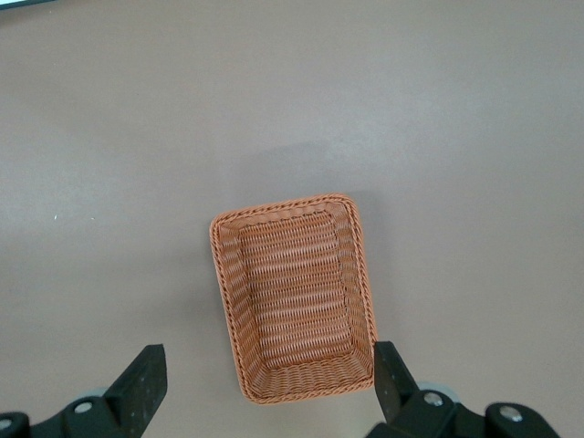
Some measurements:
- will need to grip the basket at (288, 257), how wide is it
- 23.9 cm.
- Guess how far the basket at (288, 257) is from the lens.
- 63.1 cm.
